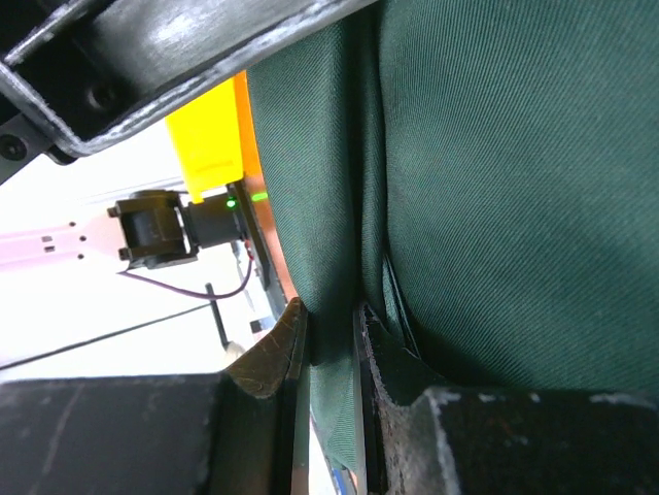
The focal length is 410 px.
So how far away from us is the spot at pixel x=153, y=351 in this picture, in centimetres?
About 237.8 centimeters.
Give me the range from the camera to the spot at pixel x=298, y=304. [centimetres]
About 13.0 centimeters.
From this vantage point, how far off is the spot at pixel x=45, y=265, in centimetres?
About 38.9 centimeters.
Of the spot at pixel x=41, y=302 and the spot at pixel x=447, y=224, which is a longer way from the camera?
The spot at pixel x=41, y=302.
So how far away from us is the spot at pixel x=5, y=366 in this picture, in centimetres?
About 218.6 centimeters.
From where this photo was taken, how far away is the spot at pixel x=487, y=204, in centimetres?
About 8.2 centimeters.
how far between the spot at pixel x=153, y=351 and the spot at pixel x=41, y=302
[centimetres]
About 64.9 centimeters.
